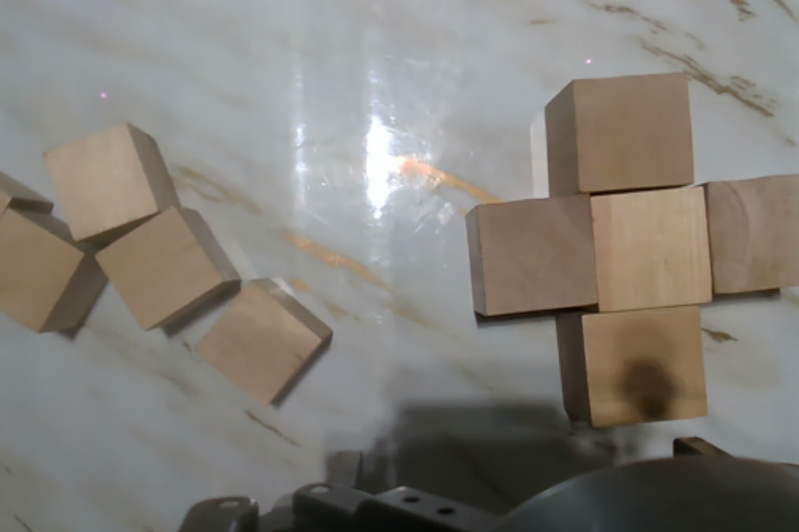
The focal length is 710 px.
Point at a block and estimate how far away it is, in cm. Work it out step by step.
Location: (766, 218)
Opposite edges: (762, 178), (771, 288)
Size in pixels = sqrt((771 - 762)^2 + (288 - 178)^2) = 110 px
Actual size ≈ 5.6 cm
Distance from the camera = focal length * actual size / size in pixels = 710 * 5.6 / 110 = 36.1 cm
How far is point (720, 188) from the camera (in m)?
0.367
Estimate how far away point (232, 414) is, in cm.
42.9
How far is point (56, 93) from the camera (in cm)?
42.4
